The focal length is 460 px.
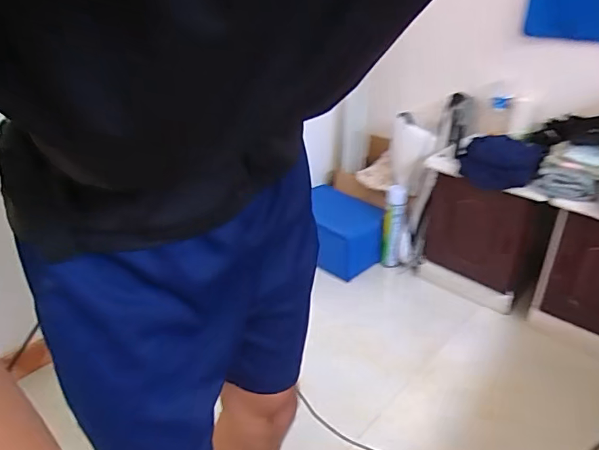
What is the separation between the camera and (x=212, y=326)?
53.2 cm

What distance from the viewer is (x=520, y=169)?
1436 mm

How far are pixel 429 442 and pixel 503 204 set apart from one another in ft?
2.458

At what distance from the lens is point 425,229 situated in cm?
178.1

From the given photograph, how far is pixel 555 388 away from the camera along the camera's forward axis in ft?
4.606

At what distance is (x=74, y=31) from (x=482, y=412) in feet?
4.800

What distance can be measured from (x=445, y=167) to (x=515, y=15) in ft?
2.043

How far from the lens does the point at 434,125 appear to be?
71.53 inches

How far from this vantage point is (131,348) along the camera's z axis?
0.476m

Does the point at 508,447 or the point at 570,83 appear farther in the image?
the point at 570,83

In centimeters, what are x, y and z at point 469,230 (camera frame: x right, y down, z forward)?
(57.8, 1.7, 157.3)

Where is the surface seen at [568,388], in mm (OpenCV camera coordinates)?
(799, 485, 1390)

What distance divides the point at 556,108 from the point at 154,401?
1.634 m

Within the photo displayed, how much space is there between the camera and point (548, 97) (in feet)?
5.301

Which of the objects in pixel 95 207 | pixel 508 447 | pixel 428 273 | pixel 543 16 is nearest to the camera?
pixel 95 207

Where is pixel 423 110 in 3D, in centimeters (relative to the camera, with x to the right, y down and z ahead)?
(49.4, -45.4, 183.0)

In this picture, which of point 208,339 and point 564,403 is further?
point 564,403

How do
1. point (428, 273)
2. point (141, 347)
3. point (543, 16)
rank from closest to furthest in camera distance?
point (141, 347) < point (543, 16) < point (428, 273)

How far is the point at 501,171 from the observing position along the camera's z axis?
1.476 metres

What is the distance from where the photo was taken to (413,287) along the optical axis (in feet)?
6.021

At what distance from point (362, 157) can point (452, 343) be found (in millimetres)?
914

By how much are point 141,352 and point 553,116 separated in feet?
5.322

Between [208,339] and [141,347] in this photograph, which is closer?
[141,347]
